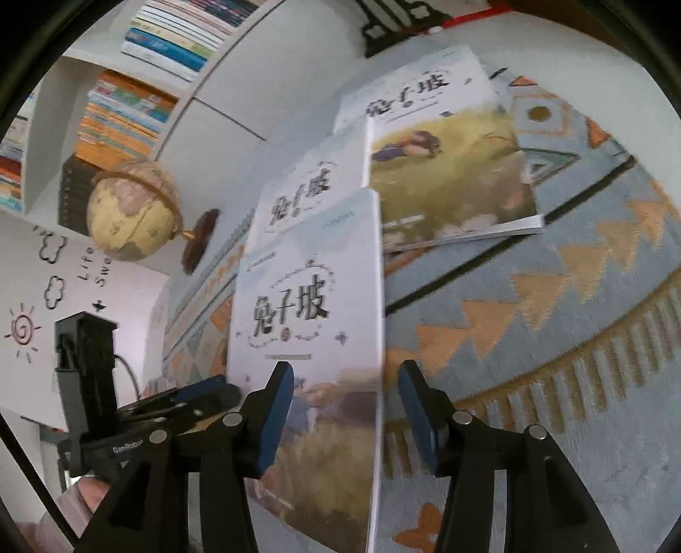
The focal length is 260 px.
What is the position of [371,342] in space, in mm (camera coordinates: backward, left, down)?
(-140, -15, 22)

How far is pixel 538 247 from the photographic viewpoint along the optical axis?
97mm

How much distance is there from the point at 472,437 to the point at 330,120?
331mm

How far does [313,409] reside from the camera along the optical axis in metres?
0.155

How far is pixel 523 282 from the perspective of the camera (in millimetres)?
99

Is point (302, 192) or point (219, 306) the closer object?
point (302, 192)

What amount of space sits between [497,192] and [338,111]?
239 mm

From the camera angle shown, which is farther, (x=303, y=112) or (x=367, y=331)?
(x=303, y=112)

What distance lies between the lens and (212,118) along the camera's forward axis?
343 millimetres

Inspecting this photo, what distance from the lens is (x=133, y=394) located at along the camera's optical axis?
3.890 ft

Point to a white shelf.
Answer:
(76, 48)

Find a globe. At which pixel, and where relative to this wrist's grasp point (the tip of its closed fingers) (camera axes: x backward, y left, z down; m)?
(131, 209), offset (-0.154, 0.324, -0.177)

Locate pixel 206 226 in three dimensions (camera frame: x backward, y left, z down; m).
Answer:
(-0.422, 0.252, -0.137)

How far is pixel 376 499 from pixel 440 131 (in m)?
0.232

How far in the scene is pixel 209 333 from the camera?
0.996 feet

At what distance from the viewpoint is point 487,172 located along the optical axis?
0.115 metres

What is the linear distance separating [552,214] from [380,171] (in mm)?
120

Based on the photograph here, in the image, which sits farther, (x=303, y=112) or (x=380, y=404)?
(x=303, y=112)

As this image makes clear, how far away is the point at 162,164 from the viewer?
1.249ft
